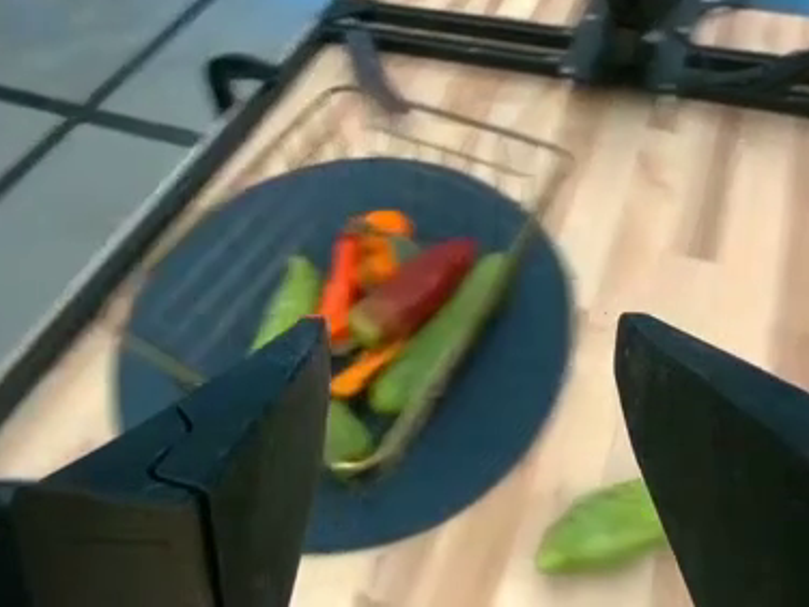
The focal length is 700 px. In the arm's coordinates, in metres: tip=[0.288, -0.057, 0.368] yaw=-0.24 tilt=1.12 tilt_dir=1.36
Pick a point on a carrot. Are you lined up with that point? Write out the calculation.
Carrot: at (349, 382)
Spot straight below the gripper: below the image
Error right in the image ≈ -0.077 m
Error up in the image ≈ 0.214 m
Image right, in the arm's axes = (cos(yaw), sin(yaw)) = (cos(-0.24), sin(-0.24)) = (0.971, -0.238)
Image up, in the arm's axes = (-sin(yaw), cos(yaw)) = (0.238, 0.971)
Move = error right * image right + error up * image up = -0.077 * (0.971, -0.238) + 0.214 * (0.238, 0.971) = (-0.024, 0.226) m
Target = tip + move = (0.288, -0.057) + (-0.024, 0.226) = (0.264, 0.169) m
Distance to move = sqrt((-0.024)^2 + 0.226^2) = 0.227 m
Lined up (within 0.02 m)? 0.227 >= 0.02, so no
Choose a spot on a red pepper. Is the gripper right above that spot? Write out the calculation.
Red pepper: at (407, 298)
Spot straight below the gripper: below the image
Error right in the image ≈ -0.032 m
Error up in the image ≈ 0.267 m
Image right, in the arm's axes = (cos(yaw), sin(yaw)) = (cos(-0.24), sin(-0.24)) = (0.971, -0.238)
Image up, in the arm's axes = (-sin(yaw), cos(yaw)) = (0.238, 0.971)
Move = error right * image right + error up * image up = -0.032 * (0.971, -0.238) + 0.267 * (0.238, 0.971) = (0.032, 0.267) m
Target = tip + move = (0.288, -0.057) + (0.032, 0.267) = (0.320, 0.210) m
Distance to move = sqrt(0.032^2 + 0.267^2) = 0.269 m
Lined up (within 0.02 m)? 0.269 >= 0.02, so no
